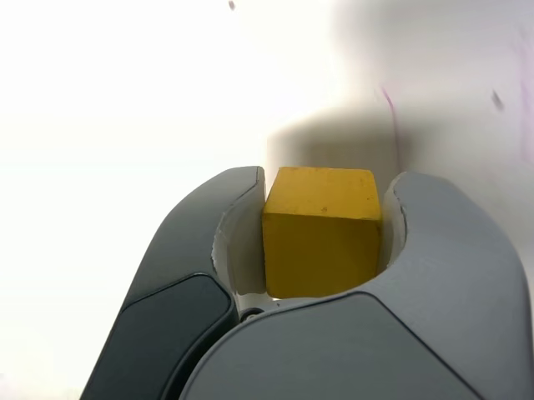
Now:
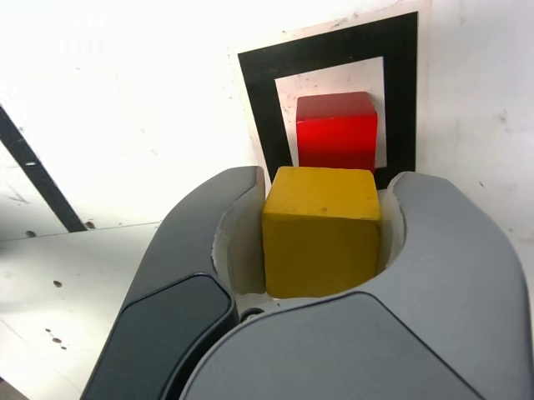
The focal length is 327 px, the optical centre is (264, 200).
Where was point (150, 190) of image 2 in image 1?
out of view
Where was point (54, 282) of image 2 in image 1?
out of view
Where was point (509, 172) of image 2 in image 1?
out of view
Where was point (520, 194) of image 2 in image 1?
out of view
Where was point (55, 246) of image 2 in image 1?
out of view
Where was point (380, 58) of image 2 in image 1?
out of view
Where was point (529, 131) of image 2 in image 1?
out of view
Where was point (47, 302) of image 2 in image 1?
out of view
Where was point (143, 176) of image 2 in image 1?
out of view
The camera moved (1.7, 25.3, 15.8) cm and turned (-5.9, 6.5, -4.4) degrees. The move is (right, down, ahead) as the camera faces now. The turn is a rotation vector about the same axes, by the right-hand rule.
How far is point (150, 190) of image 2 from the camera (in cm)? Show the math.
Match in image 1: out of view, so can't triangulate
Depth ≈ 24.9 cm
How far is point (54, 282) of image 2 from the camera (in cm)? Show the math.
Match in image 1: out of view, so can't triangulate
Depth ≈ 33.0 cm
